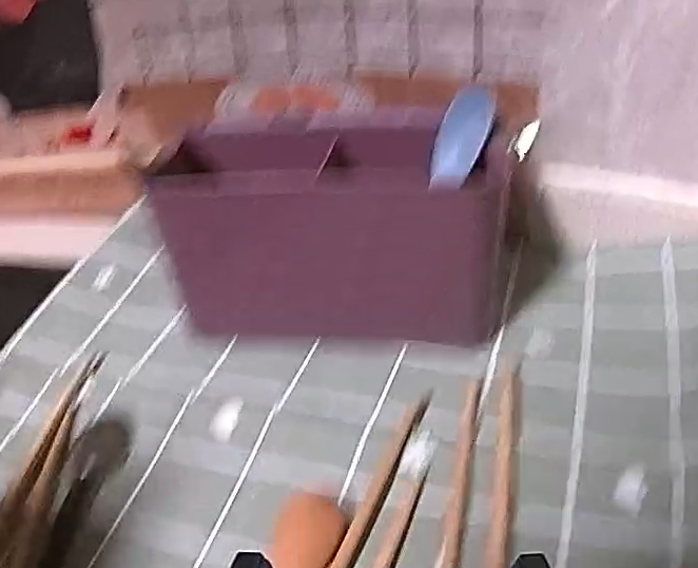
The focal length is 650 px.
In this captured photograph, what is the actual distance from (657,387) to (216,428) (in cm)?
22.8

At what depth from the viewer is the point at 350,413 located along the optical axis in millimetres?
319

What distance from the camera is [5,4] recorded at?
1.501 ft

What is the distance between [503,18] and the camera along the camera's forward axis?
14.33 inches

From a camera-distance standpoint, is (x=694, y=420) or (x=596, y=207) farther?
(x=596, y=207)

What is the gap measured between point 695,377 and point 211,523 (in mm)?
249

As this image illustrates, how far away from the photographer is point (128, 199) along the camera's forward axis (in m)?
0.519

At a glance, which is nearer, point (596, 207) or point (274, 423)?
point (274, 423)

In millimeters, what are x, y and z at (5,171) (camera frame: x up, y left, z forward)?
(118, 324, 552)

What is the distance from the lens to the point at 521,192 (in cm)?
41.3

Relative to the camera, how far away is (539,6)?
35.2 cm

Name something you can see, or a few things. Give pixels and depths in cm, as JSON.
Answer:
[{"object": "wooden spoon", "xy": [304, 528], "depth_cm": 25.9}, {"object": "organizer", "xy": [338, 233], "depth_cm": 31.9}]

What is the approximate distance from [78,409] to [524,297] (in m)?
0.271

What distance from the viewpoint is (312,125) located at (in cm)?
37.0

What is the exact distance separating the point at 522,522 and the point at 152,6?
0.412 metres

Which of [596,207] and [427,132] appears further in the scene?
[596,207]

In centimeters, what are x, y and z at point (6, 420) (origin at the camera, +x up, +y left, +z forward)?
(-7.2, 20.2, 33.8)

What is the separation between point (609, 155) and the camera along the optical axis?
0.387 m
